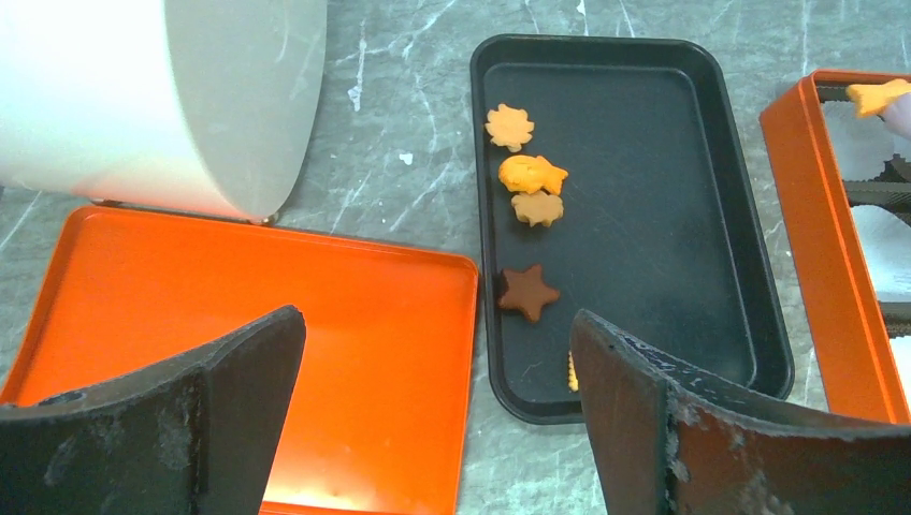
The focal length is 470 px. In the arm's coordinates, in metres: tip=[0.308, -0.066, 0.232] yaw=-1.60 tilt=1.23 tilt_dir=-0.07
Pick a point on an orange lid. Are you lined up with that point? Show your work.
Orange lid: at (249, 281)
Spot straight below the gripper: (415, 378)
Gap right in the image ≈ -0.133 m
Gap up in the image ≈ 0.072 m
Image right, in the arm's axes = (cos(yaw), sin(yaw)) = (cos(-1.60), sin(-1.60)) = (-0.029, -1.000)
Image up, in the arm's axes = (-sin(yaw), cos(yaw)) = (1.000, -0.029)
Move = gap right × image right + gap up × image up = -0.133 × (-0.029, -1.000) + 0.072 × (1.000, -0.029) = (0.076, 0.131) m
Target = tip + move = (0.308, -0.066) + (0.076, 0.131) = (0.384, 0.065) m
Length of the move = √(0.076² + 0.131²) = 0.151 m
Lined up (within 0.02 m)? 0.151 ≥ 0.02, so no
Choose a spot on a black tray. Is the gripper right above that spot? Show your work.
Black tray: at (666, 216)
Spot straight below the gripper: (415, 378)
Gap right in the image ≈ 0.219 m
Gap up in the image ≈ 0.144 m
Image right, in the arm's axes = (cos(yaw), sin(yaw)) = (cos(-1.60), sin(-1.60)) = (-0.029, -1.000)
Image up, in the arm's axes = (-sin(yaw), cos(yaw)) = (1.000, -0.029)
Move = gap right × image right + gap up × image up = 0.219 × (-0.029, -1.000) + 0.144 × (1.000, -0.029) = (0.138, -0.223) m
Target = tip + move = (0.308, -0.066) + (0.138, -0.223) = (0.446, -0.289) m
Length of the move = √(0.138² + (-0.223)²) = 0.262 m
Lined up (within 0.02 m)? 0.262 ≥ 0.02, so no
